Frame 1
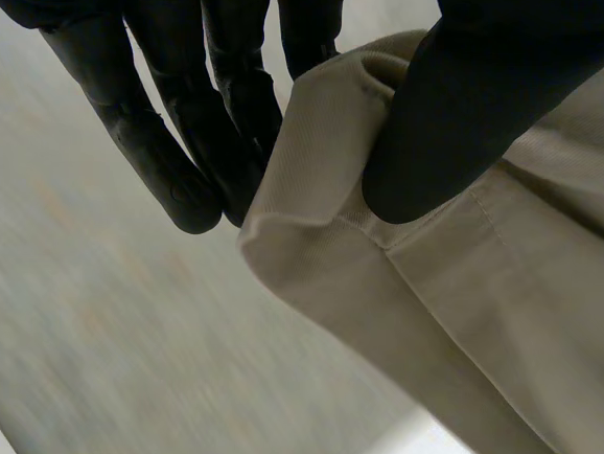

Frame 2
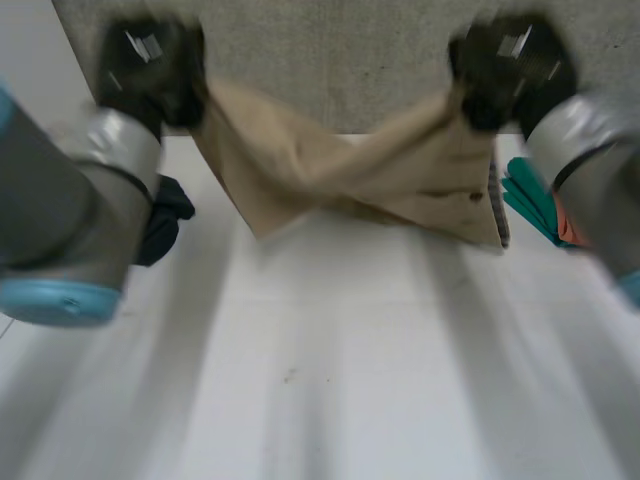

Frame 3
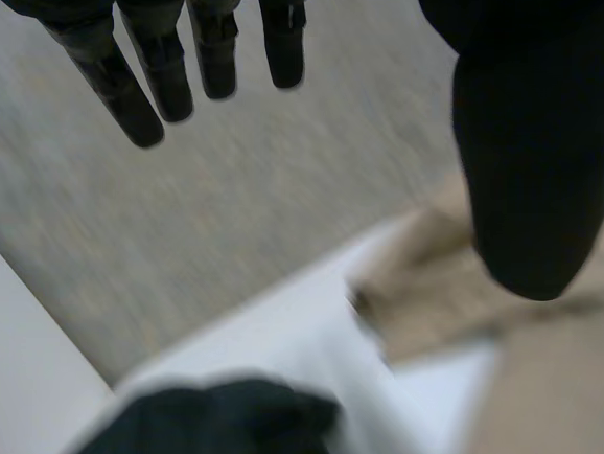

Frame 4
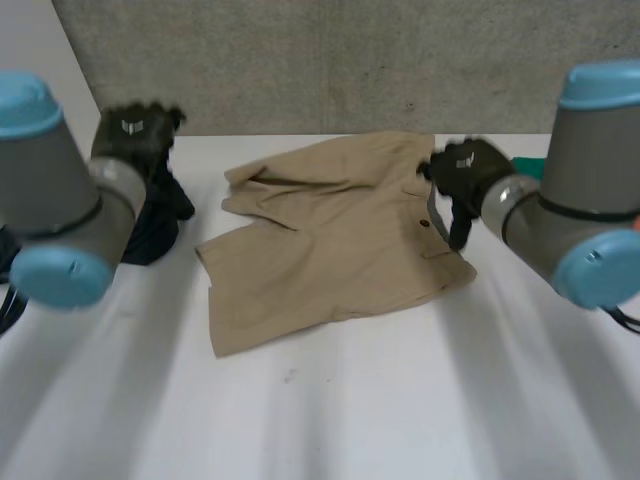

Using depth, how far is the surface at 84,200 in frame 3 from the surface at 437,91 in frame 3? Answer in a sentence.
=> Between the surface at 84,200 in frame 3 and the surface at 437,91 in frame 3, the distance is 0.542 metres.
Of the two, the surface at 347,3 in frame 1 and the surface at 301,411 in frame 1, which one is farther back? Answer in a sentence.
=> Given the surface at 347,3 in frame 1 and the surface at 301,411 in frame 1, the farther one from the lens is the surface at 347,3 in frame 1.
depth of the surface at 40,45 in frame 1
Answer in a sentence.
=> The image puts the surface at 40,45 in frame 1 at a depth of 0.634 metres.
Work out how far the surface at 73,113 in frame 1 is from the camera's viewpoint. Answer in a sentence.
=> The camera sees the surface at 73,113 in frame 1 at a depth of 0.625 metres.
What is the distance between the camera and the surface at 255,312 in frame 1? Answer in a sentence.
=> The surface at 255,312 in frame 1 sits 0.620 metres from the camera.
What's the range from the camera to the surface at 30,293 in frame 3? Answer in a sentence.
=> By my estimate, the surface at 30,293 in frame 3 is 0.565 metres from the camera.
